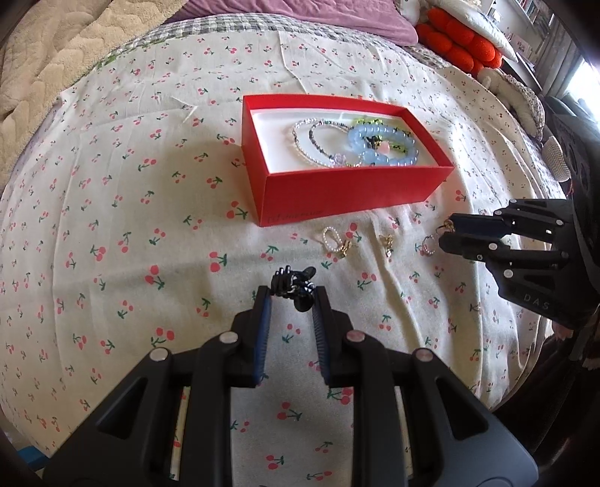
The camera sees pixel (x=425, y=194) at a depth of 0.20 meters.
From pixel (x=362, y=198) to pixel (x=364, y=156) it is 0.03 meters.
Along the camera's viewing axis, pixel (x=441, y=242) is 0.15 meters out.
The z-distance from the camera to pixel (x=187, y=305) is 0.13 meters.
